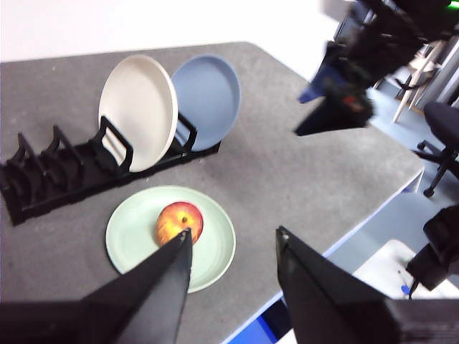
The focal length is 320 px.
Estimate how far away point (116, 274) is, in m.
0.467
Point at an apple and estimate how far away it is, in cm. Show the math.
Pixel: (181, 215)
Edges: (155, 224), (202, 222)
Apparent size = √((202 - 155)² + (224 - 222)²) = 47 px
Actual size ≈ 7.3 cm
Distance from the camera = focal length × actual size / apparent size = 320 × 7.3 / 47 = 49.7 cm
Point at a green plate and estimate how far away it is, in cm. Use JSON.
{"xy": [130, 234], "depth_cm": 51.5}
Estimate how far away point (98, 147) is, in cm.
60.9
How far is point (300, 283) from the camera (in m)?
0.098
